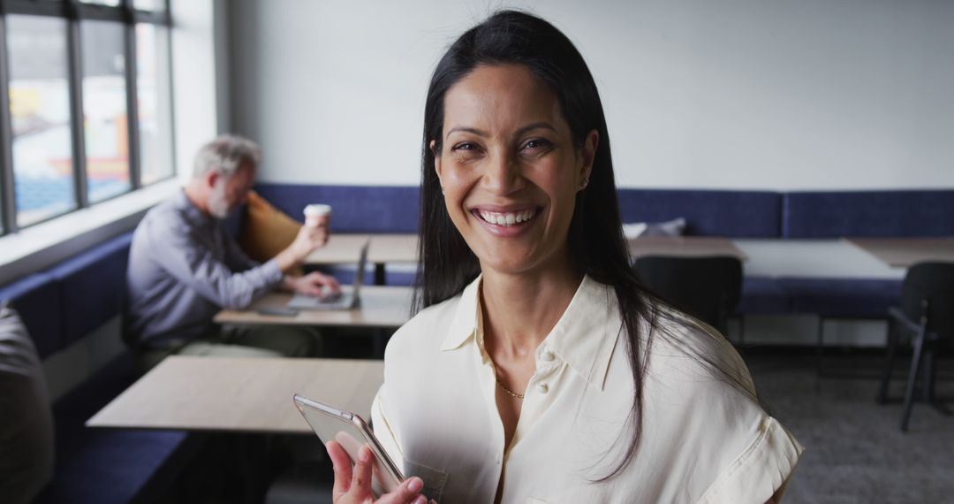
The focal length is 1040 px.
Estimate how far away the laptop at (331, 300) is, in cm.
400.4
